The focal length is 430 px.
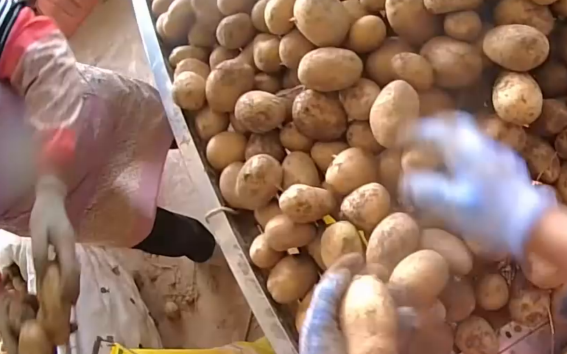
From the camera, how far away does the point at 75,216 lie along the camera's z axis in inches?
35.17

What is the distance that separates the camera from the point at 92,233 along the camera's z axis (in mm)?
958

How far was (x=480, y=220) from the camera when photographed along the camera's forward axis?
0.874 ft

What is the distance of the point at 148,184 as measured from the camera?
3.700ft

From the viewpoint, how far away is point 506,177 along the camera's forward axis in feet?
0.90

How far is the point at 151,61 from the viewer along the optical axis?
27.40 inches

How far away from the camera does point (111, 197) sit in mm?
1000

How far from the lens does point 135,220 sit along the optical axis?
1087mm

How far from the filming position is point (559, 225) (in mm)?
240
